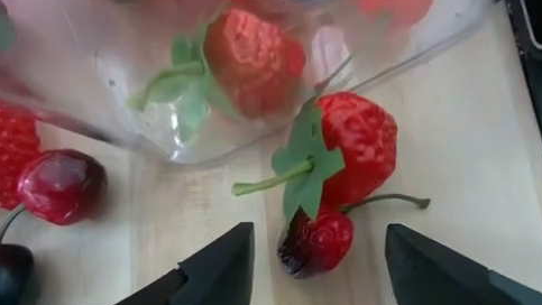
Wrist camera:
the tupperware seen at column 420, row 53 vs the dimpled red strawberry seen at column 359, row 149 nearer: The dimpled red strawberry
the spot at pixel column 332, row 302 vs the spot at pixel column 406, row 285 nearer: The spot at pixel column 406, row 285
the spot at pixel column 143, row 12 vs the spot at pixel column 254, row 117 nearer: The spot at pixel column 254, row 117
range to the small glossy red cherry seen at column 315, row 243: 10 cm
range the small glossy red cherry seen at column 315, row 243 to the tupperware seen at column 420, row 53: 8 cm
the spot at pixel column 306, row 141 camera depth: 10 cm
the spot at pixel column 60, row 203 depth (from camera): 10 cm
